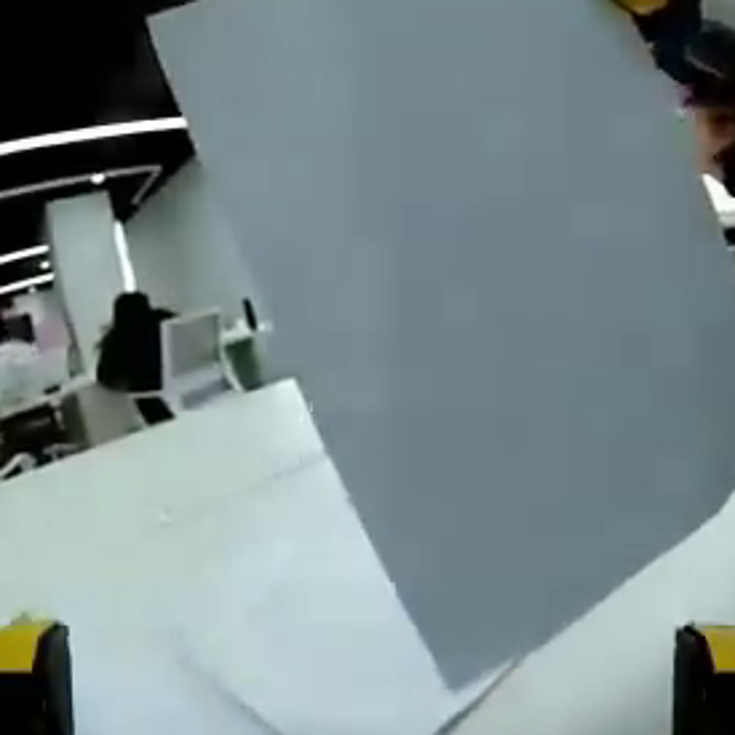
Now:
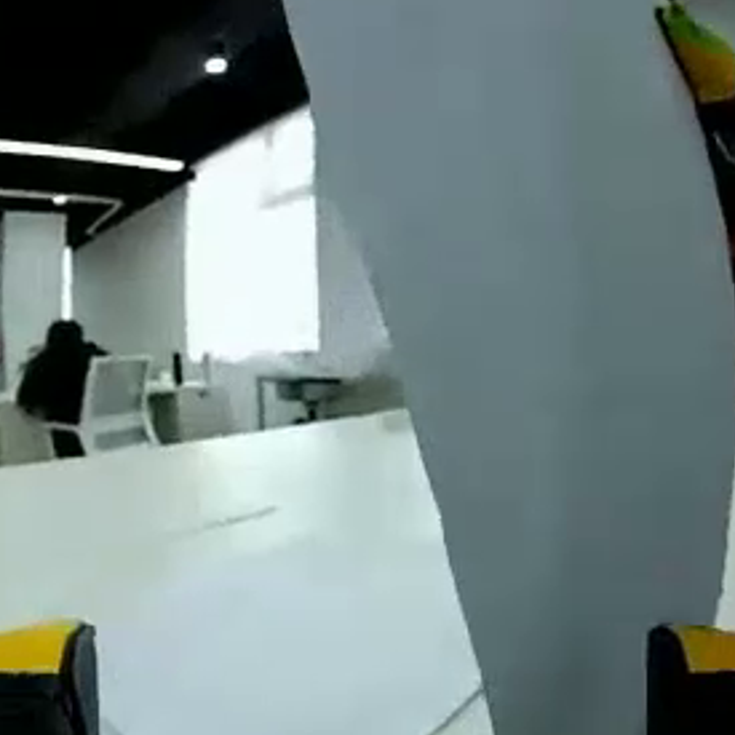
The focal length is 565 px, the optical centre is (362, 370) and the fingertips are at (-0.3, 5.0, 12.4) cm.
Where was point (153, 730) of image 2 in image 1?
[247, 683]
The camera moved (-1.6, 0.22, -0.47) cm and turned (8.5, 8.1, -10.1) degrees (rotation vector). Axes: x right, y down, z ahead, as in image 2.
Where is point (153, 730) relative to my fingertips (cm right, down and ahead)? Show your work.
In image 1: (247, 683)
Lens distortion: too large to triangulate
Depth ≈ 24.9 cm
Right of the camera ≈ -11.6 cm
Down from the camera ≈ 19.9 cm
From the fingertips = (right, down, depth) − fingertips = (-11.6, 19.9, 24.9) − (-0.3, 5.0, 12.4) = (-11.3, 14.9, 12.5) cm
Between the fingers? no
